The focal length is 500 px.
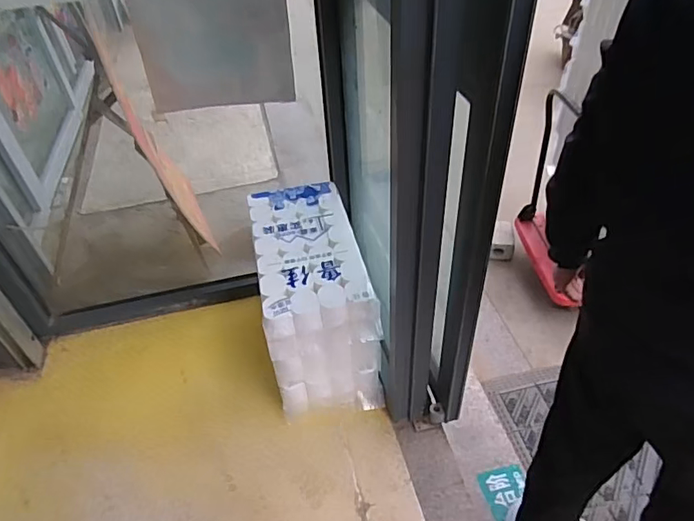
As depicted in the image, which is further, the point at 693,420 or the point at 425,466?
the point at 425,466

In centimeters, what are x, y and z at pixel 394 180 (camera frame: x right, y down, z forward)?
(9.0, -15.2, 96.1)

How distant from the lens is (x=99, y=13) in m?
1.366

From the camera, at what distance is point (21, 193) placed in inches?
82.59

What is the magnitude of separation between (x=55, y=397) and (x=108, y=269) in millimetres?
524

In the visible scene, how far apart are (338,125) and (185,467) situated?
1.118 m

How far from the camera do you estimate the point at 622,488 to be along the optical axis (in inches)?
62.67

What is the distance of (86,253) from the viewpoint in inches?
82.46

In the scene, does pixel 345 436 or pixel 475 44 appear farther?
pixel 345 436

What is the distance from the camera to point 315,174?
234.4 centimetres

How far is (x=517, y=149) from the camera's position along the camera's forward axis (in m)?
2.331

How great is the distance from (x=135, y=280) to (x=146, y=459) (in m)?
0.713

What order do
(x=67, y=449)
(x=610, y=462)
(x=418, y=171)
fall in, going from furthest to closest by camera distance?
(x=67, y=449) → (x=610, y=462) → (x=418, y=171)

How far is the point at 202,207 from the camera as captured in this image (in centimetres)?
215.0

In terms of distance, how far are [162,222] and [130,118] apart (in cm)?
79.5

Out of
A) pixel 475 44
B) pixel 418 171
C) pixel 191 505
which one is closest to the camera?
pixel 475 44

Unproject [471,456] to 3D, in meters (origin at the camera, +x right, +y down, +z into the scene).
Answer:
(0.390, 0.613, 1.573)

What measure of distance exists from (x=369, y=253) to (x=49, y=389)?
1.158 meters

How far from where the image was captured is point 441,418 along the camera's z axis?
1480 mm

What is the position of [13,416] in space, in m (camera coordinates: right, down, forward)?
(-1.058, 0.496, 1.596)

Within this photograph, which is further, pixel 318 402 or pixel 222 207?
pixel 222 207

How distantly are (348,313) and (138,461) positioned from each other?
30.89 inches

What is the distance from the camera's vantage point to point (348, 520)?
132.8cm
